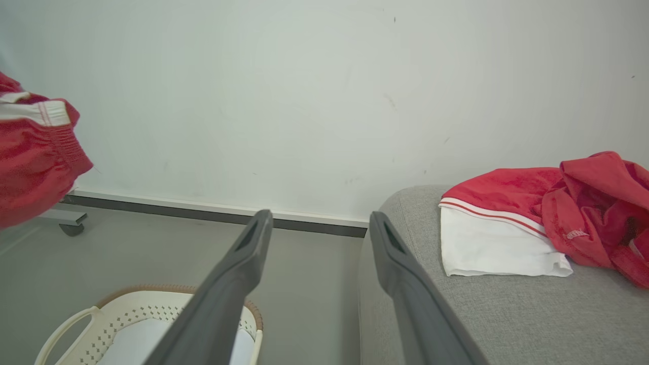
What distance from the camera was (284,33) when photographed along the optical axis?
1.755 feet

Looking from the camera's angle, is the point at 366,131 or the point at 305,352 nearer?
the point at 305,352

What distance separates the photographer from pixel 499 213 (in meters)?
0.313

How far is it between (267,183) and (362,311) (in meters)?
0.469

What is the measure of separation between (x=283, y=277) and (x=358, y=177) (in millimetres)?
347

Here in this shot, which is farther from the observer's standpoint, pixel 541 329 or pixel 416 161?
pixel 416 161

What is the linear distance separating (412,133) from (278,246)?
0.501 m

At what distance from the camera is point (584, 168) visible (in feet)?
0.853

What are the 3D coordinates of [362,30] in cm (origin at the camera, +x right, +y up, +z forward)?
(8.2, 36.2, 51.8)

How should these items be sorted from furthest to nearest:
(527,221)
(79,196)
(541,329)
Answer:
(79,196), (527,221), (541,329)

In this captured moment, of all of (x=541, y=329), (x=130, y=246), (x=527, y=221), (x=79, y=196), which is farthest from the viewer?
(x=79, y=196)

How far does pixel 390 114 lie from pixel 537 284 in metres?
0.474

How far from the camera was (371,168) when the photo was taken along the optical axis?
2.254ft

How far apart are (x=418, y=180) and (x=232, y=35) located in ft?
1.901

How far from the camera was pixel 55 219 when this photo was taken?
2.280 ft

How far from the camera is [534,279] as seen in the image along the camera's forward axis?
0.797ft

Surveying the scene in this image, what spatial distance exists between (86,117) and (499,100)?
110.1cm

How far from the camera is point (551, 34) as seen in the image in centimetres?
47.7

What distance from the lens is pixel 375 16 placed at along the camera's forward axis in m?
0.502

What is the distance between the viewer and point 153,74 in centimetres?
60.8

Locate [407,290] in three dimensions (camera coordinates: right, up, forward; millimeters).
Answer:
(25, -27, 74)

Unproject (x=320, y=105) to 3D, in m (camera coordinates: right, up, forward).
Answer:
(-0.009, 0.236, 0.610)
